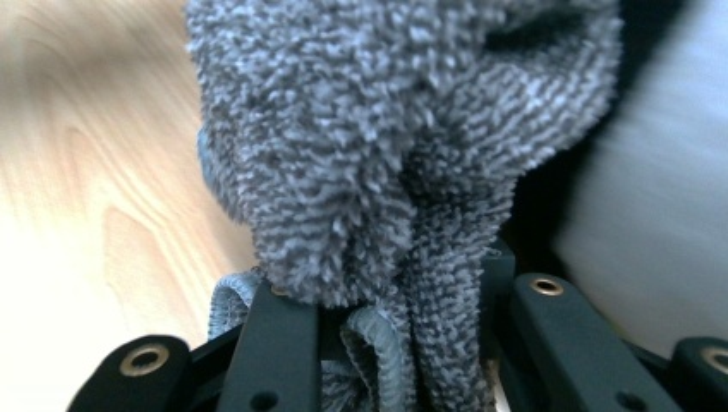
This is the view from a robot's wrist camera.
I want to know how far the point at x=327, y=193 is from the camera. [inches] The point at x=327, y=193 sits about 3in away.
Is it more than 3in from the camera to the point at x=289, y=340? No
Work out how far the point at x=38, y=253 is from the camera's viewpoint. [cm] It's roughly 15cm from the lens.
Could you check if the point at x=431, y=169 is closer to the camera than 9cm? Yes
